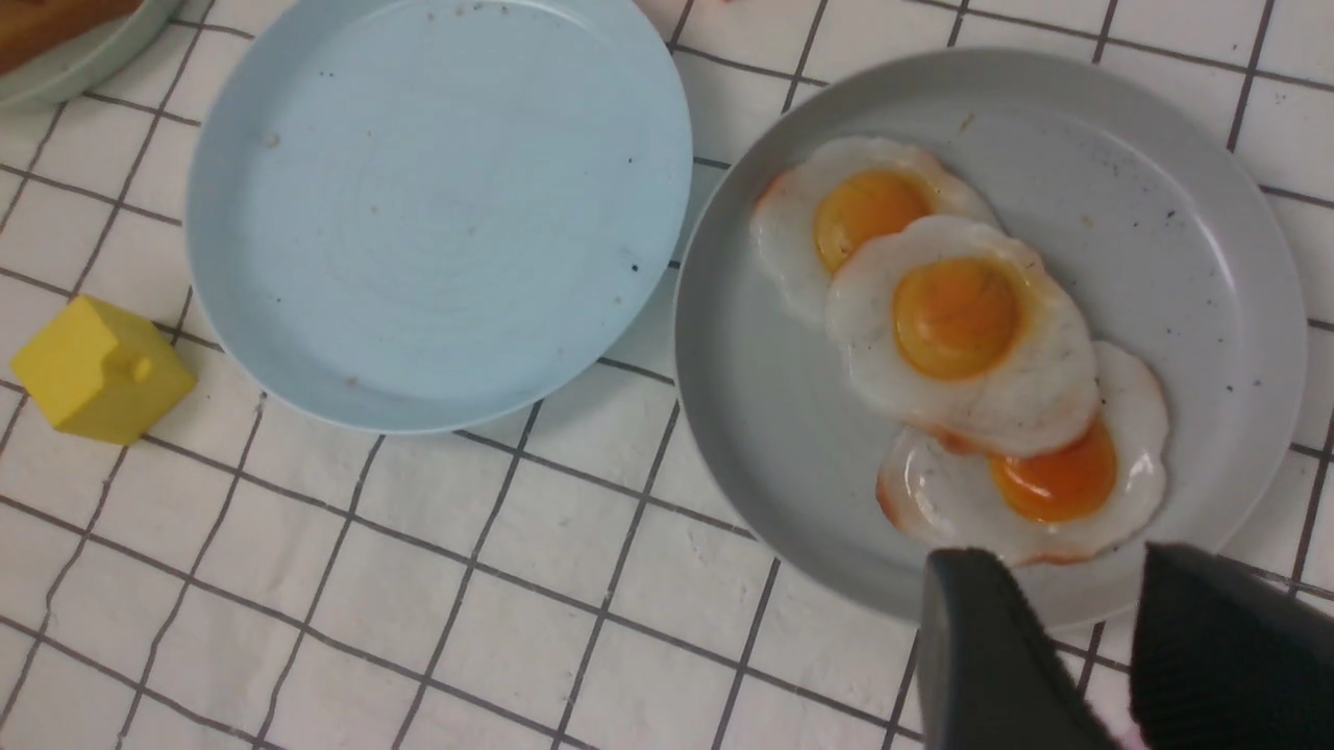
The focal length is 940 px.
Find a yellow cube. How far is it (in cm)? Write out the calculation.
Position in the image: (104, 376)
Edges: (49, 420), (153, 325)
Size in pixels = √((153 − 49)² + (420 − 325)²) = 141 px
Physical size ≈ 4.8 cm
Depth = focal length × physical size ÷ size in pixels = 940 × 4.8 ÷ 141 = 32.0 cm
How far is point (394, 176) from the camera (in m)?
0.357
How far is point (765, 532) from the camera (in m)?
0.288
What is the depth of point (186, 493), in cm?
34.2
